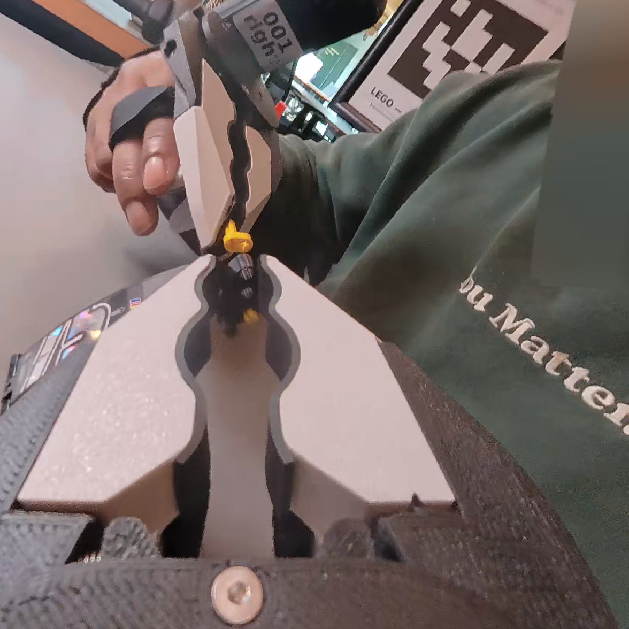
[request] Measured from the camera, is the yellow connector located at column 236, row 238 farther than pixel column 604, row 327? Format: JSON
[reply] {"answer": false}
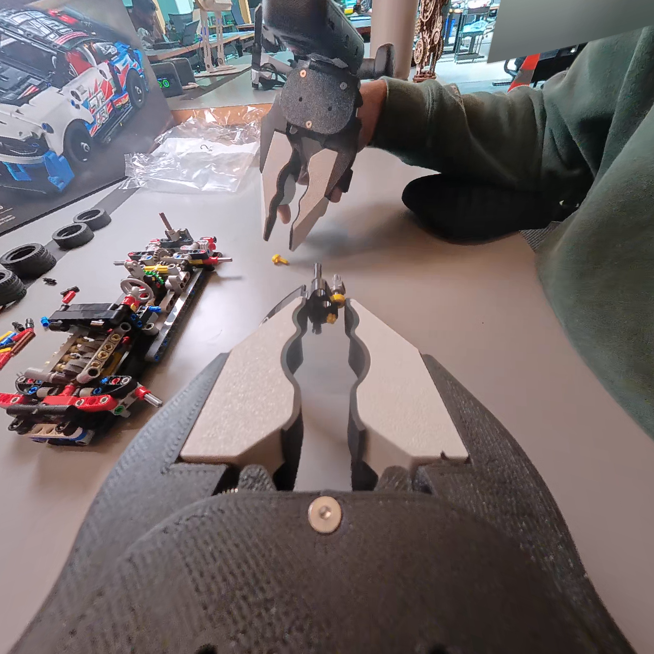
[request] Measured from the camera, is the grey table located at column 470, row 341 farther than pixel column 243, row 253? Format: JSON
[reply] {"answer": false}
